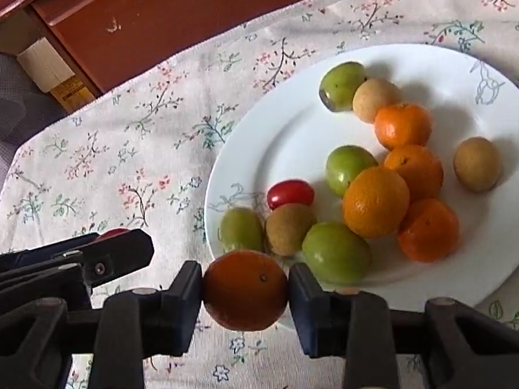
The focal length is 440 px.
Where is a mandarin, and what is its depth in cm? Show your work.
Pixel: (245, 290)
Opposite edges: (245, 250), (245, 331)
Size in pixels = 331 - 250 = 81 px
Physical size: about 2.5 cm
Distance = focal length * physical size / size in pixels = 440 * 2.5 / 81 = 13.6 cm
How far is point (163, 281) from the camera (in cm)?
26.9
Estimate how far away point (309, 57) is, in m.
0.33
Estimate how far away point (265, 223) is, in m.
0.23
